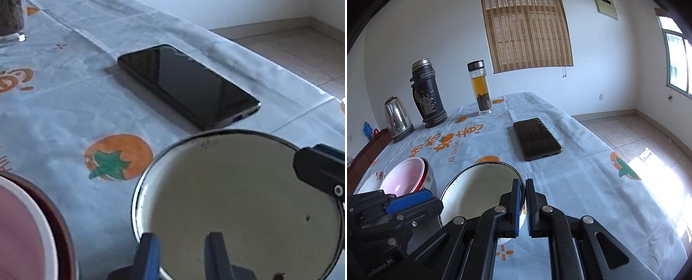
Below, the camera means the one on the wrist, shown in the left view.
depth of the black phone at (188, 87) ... 32.1 centimeters
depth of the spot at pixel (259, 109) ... 30.9 centimeters
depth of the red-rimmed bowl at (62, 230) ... 12.4 centimeters
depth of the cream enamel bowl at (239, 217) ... 17.3 centimeters
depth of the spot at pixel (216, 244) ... 10.7 centimeters
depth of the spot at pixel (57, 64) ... 37.0 centimeters
